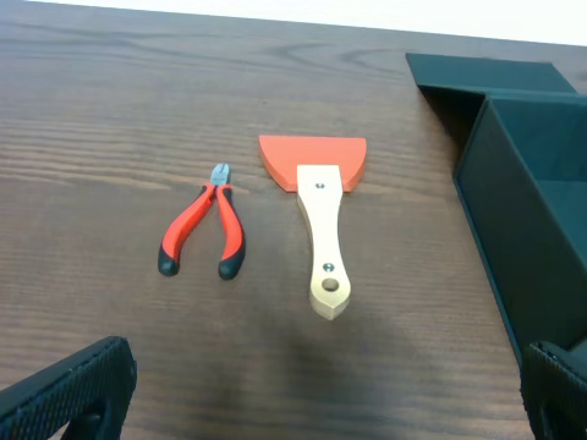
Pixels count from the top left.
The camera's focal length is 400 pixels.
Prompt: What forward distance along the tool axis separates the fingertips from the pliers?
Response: 208 mm.

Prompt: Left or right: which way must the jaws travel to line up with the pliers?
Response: Left.

